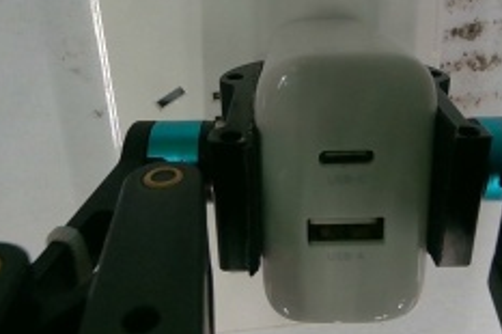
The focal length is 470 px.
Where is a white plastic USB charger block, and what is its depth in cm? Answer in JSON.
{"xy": [343, 201], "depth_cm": 8.2}
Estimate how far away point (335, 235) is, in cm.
8.4
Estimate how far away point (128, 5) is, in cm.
11.0
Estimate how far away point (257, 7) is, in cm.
11.3
